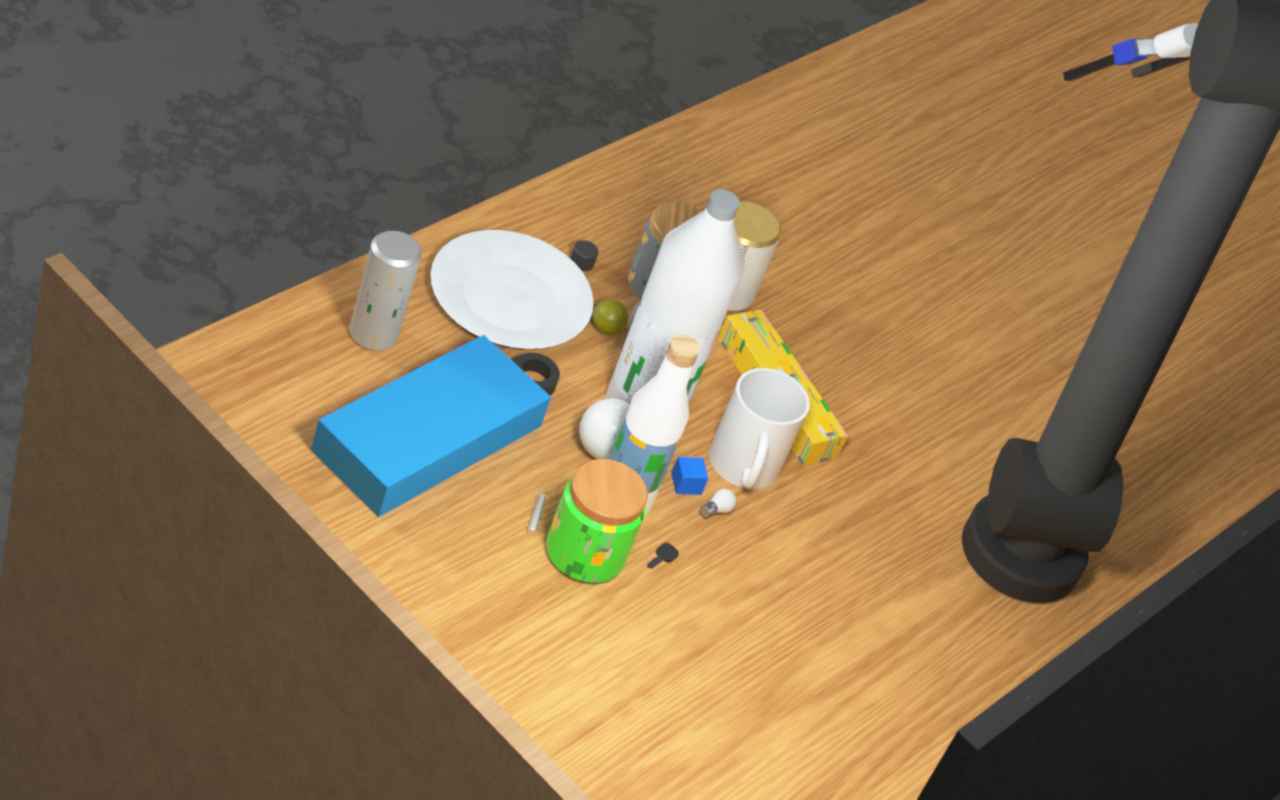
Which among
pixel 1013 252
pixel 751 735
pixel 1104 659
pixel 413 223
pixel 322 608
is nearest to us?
pixel 1104 659

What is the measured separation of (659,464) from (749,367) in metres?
0.274

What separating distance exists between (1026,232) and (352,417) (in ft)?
3.247

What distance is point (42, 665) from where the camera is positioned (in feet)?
8.984

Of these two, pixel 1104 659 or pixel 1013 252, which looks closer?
pixel 1104 659

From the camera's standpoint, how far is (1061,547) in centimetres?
268.7

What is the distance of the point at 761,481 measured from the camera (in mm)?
2705

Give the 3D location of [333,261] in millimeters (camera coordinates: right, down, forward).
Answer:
(-463, -209, 3820)

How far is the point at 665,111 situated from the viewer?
14.048 feet

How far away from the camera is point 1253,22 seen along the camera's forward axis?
229.4 centimetres

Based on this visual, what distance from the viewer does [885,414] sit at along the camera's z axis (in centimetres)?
284.6

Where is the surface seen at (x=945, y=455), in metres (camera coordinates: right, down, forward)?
(0.341, 0.062, 2.826)

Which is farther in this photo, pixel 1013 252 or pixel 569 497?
pixel 1013 252

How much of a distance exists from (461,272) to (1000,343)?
651 millimetres

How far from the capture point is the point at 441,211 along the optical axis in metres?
3.961

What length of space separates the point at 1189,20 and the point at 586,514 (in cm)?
150.5

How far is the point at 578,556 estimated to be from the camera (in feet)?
8.289

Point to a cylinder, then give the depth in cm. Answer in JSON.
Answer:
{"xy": [584, 255], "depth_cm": 285.8}

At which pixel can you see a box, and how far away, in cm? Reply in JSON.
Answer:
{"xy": [771, 352], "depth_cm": 280.8}
